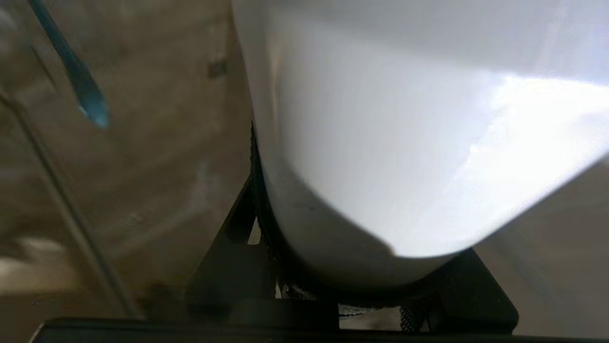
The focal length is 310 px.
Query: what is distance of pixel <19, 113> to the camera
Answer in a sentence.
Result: It's 39.8 cm away.
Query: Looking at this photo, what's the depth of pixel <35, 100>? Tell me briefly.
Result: Somewhere near 40.3 cm.
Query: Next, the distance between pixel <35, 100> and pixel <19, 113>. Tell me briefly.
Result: Straight line: 2.4 cm.
